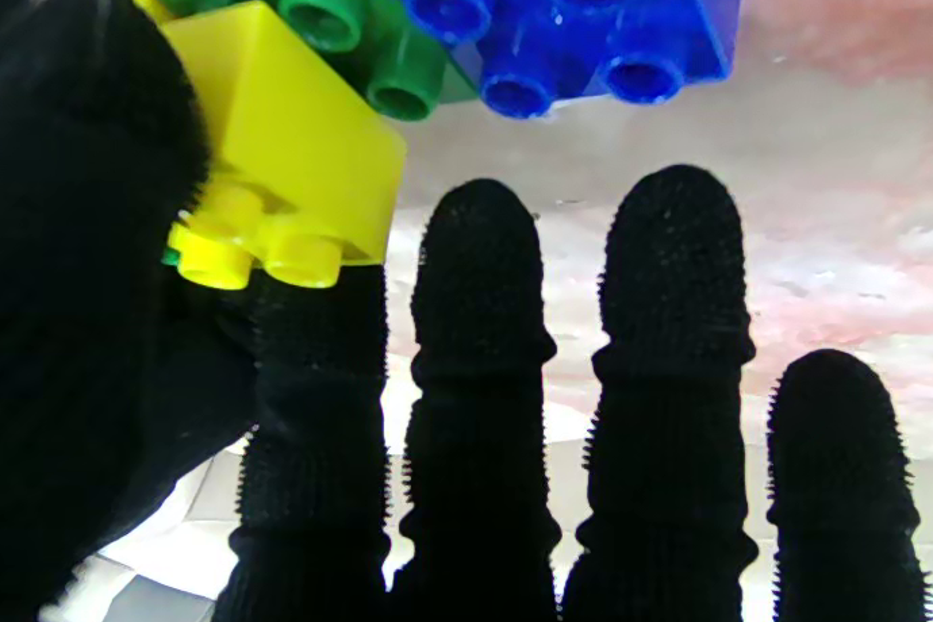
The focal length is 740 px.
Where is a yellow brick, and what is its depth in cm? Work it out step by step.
Location: (298, 203)
Edge pixels: (282, 22), (289, 283)
Span in the image = √((289 − 282)² + (283 − 22)²) = 261 px
Actual span ≈ 3.2 cm
Distance from the camera = focal length × actual span / span in the image = 740 × 3.2 / 261 = 9.1 cm
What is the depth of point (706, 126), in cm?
13.4
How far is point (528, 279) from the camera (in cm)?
12.3
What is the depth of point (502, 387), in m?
0.12
